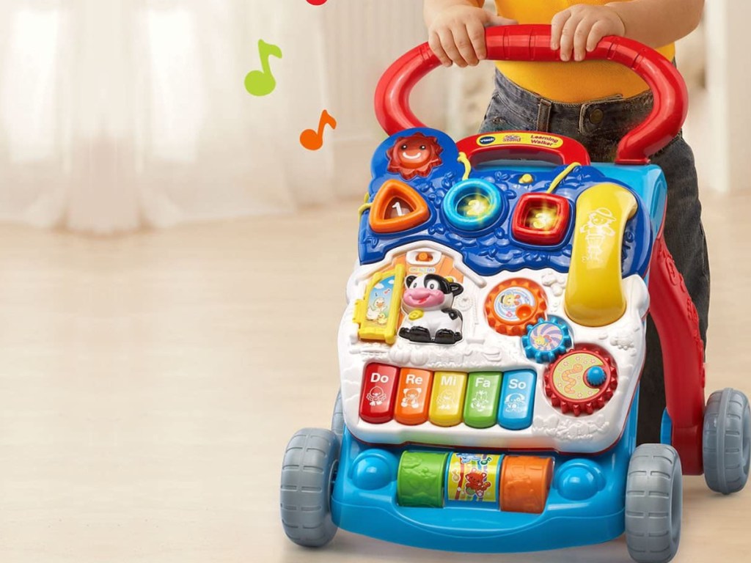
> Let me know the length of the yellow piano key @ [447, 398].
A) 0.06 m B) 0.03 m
A
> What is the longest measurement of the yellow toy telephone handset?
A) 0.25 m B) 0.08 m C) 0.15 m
C
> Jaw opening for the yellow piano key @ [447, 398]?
0.03 m
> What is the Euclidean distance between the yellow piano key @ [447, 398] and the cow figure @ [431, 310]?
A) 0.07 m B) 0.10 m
B
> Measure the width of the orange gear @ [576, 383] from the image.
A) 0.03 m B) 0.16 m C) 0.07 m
C
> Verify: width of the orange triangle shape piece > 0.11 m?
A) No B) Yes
A
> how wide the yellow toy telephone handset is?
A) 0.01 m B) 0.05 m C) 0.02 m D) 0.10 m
B
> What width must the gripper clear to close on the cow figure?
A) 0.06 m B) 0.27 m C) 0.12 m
A
